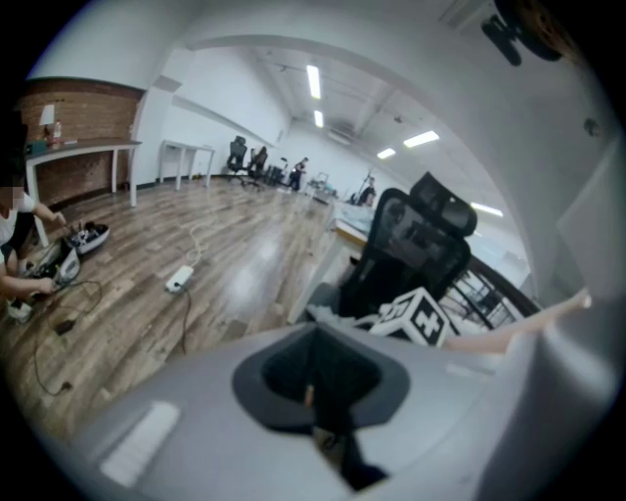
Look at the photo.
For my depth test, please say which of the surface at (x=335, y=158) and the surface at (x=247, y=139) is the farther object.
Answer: The surface at (x=335, y=158)
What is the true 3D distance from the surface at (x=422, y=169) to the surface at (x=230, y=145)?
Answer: 6.02 m
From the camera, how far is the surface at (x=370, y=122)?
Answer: 3.59 m
